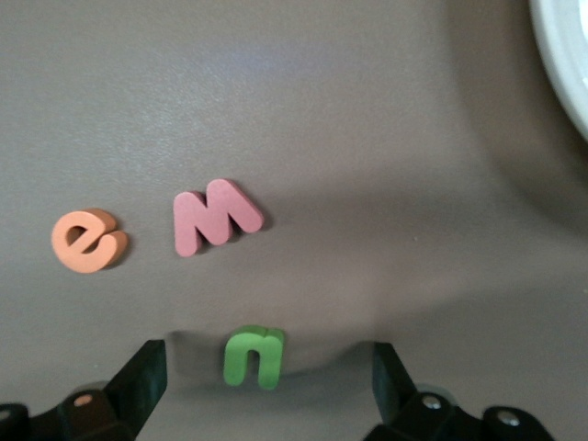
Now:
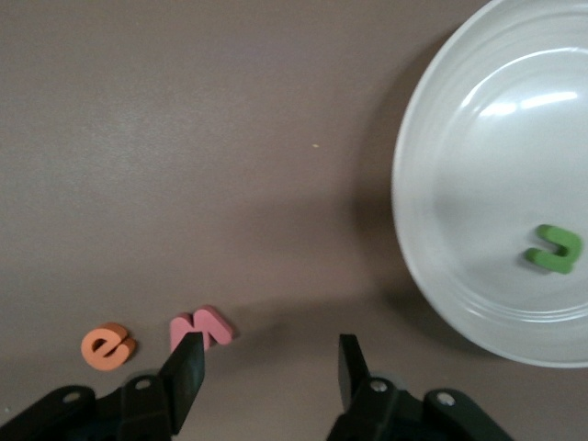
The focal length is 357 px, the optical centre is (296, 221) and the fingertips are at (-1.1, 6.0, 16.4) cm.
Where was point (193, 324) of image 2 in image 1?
[206, 202]
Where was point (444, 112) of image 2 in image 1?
out of view
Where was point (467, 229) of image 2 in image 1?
out of view
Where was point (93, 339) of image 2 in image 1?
[67, 226]
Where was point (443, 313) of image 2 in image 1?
out of view
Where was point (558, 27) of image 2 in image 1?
out of view
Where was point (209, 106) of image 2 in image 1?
out of view
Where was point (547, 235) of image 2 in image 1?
out of view
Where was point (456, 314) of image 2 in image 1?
out of view
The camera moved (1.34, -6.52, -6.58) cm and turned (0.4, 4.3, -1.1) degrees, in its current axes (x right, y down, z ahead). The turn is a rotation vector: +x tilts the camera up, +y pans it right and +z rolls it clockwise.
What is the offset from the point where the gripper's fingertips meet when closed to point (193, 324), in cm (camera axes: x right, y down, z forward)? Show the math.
In image 1: (206, 202)
Lens distortion: small
Corrected for the turn = (206, 202) rotated by (-0.4, -4.3, 1.1) degrees = (177, 202)
Disparity in y = 202 - 324 = -122 px
Pixels from centre = 202 - 221 = -19 px
Depth = (focal length * move down - pixels from centre * move ahead) / disparity = (357 * (-6.52) - (-19) * (-6.58)) / (-122) = (-2327.64 - 125.02) / (-122) = -2452.66 / (-122) = 20.1 cm
Right of the camera = (x - centre x) * depth / focal length = (193 - 296) * 20.1 / 357 = -5.8 cm
Down from the camera = (y - centre y) * depth / focal length = (324 - 221) * 20.1 / 357 = 5.8 cm
From the fingertips = (right, down, depth) - fingertips = (-5.8, 5.8, 20.1) - (-1.1, 6.0, 16.4) = (-4.7, -0.2, 3.7) cm
Between the fingers? no
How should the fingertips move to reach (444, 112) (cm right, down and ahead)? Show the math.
In image 1: out of view, so can't triangulate
Estimated depth ~ 18.3 cm
Right of the camera ~ 7.7 cm
Down from the camera ~ -5.7 cm
From the fingertips = (right, down, depth) - fingertips = (7.7, -5.7, 18.3) - (-1.1, 6.0, 16.4) = (8.8, -11.7, 1.9) cm
Between the fingers? no
